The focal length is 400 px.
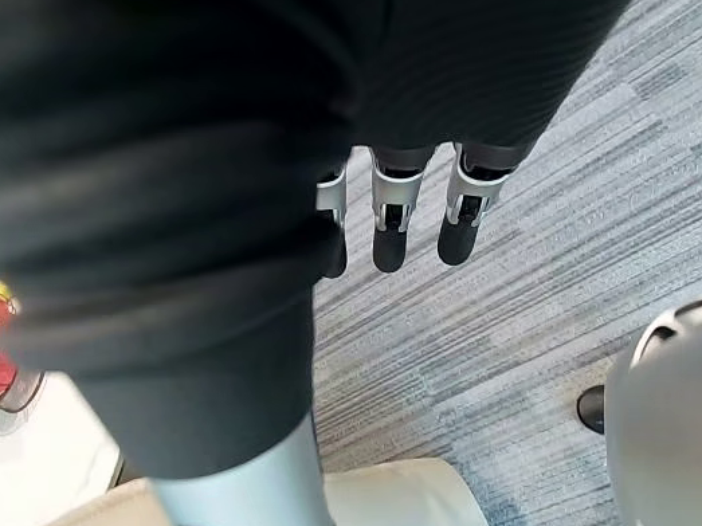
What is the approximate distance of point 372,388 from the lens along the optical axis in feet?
2.13

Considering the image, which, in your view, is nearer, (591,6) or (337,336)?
(591,6)

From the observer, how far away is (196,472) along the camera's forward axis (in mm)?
60

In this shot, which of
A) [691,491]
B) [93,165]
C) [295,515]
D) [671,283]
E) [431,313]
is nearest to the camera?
[93,165]

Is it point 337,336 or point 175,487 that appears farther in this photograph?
point 337,336

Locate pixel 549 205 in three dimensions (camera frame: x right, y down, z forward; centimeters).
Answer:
(29.1, -8.2, 60.1)

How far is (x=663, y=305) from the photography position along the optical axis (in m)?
0.50

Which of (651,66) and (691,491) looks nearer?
(691,491)

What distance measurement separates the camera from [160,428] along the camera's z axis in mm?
57

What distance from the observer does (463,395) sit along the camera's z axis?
22.86 inches

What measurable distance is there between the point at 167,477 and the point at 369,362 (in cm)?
62.0

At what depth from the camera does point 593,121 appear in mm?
604

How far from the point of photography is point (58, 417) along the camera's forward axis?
56.8 cm

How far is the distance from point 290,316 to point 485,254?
605 mm

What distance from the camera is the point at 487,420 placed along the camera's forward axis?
0.56 meters

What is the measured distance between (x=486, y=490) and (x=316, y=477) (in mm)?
568

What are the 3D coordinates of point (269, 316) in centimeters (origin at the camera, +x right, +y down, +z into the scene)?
(-1.2, 0.8, 5.9)

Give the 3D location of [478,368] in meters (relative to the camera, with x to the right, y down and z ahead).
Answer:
(0.187, 0.155, 0.582)

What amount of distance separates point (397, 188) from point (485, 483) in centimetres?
53.9

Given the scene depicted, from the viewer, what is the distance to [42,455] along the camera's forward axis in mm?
563

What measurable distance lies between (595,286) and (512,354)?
143 millimetres

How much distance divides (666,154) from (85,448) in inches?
33.81

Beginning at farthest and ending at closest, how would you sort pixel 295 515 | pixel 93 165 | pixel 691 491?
pixel 691 491
pixel 295 515
pixel 93 165
